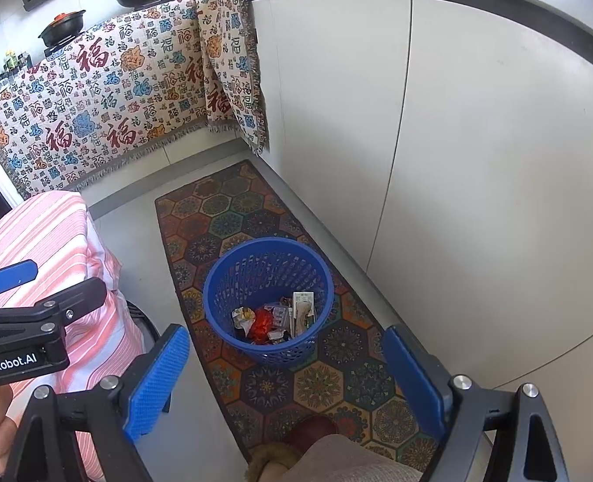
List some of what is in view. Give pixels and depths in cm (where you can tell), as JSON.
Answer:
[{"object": "blue mesh wastebasket", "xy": [219, 279]}, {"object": "trouser leg", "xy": [333, 473]}, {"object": "hexagon mat", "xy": [224, 219], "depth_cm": 97.7}]

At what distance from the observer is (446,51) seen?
0.25 m

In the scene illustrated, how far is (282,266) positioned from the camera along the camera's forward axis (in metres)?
0.64

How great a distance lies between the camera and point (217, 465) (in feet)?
1.56

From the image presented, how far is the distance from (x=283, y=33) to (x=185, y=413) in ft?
3.21

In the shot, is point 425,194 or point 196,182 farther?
point 196,182

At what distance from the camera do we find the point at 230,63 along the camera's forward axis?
2.318 ft

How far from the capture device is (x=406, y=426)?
0.52 m

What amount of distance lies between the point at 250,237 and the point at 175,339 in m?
0.83

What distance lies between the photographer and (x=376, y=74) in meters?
0.37

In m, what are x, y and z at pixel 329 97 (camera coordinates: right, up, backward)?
(0.071, 0.302, -0.511)

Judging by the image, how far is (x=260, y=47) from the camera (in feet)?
2.03

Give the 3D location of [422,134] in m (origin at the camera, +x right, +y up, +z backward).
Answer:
(0.196, 0.165, -0.363)

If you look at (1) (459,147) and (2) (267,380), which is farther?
(2) (267,380)

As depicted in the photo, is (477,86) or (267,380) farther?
(267,380)

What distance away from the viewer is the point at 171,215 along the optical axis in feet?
3.31

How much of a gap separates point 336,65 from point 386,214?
0.32 metres

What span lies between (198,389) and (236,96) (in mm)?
907
